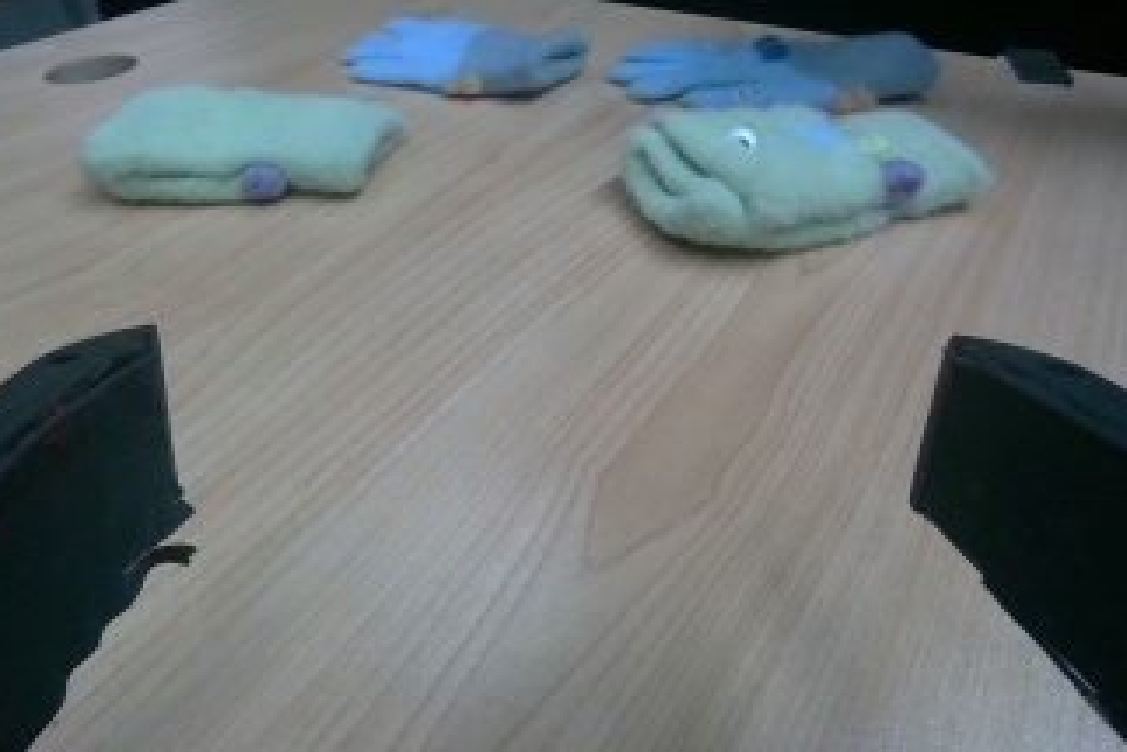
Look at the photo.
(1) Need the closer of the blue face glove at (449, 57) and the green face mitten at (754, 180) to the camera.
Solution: The green face mitten, by the look of it.
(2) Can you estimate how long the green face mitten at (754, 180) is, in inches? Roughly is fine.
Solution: around 5in
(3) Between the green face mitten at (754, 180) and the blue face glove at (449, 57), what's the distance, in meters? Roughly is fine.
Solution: They're about 0.19m apart.
